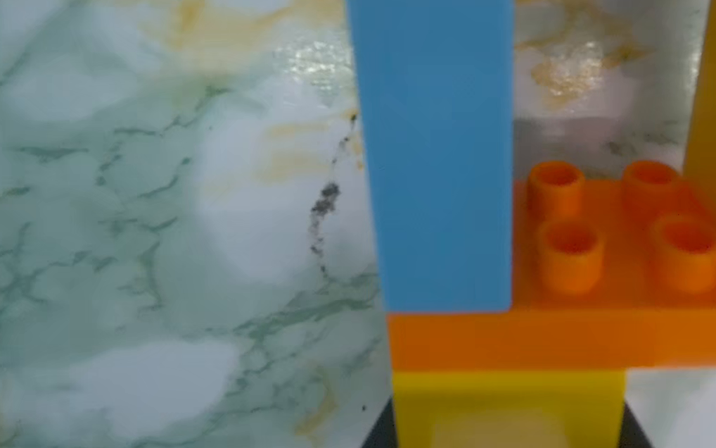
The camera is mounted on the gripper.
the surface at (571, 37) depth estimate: 0.083 m
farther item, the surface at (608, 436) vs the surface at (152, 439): The surface at (152, 439)
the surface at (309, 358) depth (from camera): 0.126 m
